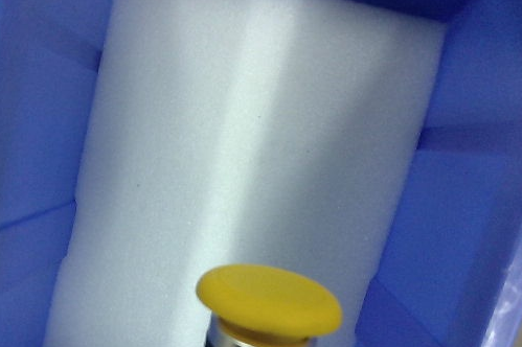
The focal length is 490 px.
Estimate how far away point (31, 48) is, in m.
0.185
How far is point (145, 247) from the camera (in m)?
0.276
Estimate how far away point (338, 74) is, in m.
0.254
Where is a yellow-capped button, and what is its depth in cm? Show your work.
Pixel: (273, 307)
Edge pixels: (196, 287), (338, 325)
Size in pixels = sqrt((338 - 196)^2 + (325 - 287)^2) = 147 px
Actual size: about 4.2 cm
Distance = focal length * actual size / size in pixels = 490 * 4.2 / 147 = 14.0 cm
